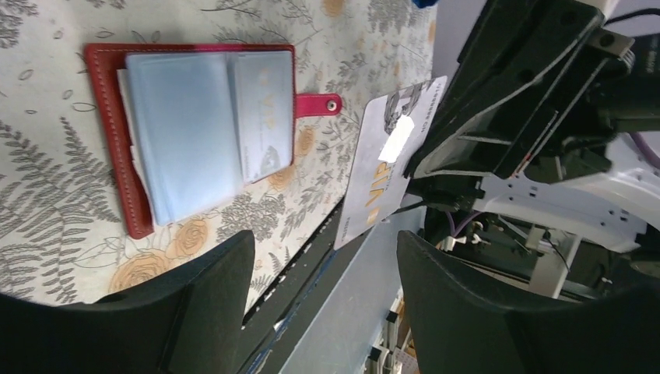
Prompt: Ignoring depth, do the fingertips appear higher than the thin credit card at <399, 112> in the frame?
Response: no

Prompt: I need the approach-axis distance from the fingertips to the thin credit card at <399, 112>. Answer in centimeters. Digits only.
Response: 3.1

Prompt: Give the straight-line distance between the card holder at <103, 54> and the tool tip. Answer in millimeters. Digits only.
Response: 133

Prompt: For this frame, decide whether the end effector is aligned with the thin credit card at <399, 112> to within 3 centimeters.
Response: no

